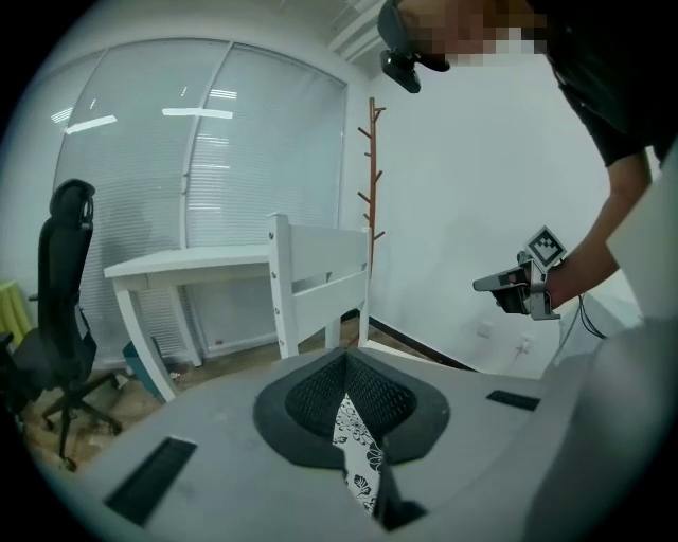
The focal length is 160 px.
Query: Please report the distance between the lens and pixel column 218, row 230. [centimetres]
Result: About 78.0 centimetres.
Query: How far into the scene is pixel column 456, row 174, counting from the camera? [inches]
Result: I'd estimate 29.9 inches.
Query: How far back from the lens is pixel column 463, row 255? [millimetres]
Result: Its depth is about 808 millimetres.
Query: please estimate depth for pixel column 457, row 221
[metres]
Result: It's 0.812 metres away.
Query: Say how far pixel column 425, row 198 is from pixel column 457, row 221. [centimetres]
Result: They're about 26.7 centimetres apart.
